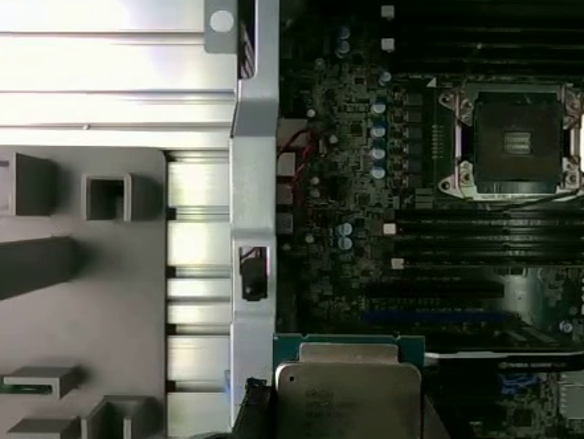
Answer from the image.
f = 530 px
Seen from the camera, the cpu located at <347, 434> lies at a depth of 6.0 in.
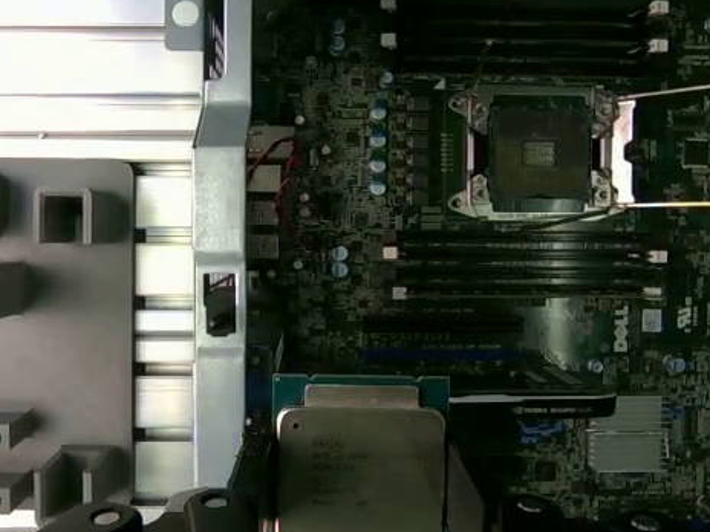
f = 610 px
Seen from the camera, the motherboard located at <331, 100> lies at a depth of 13.3 in.
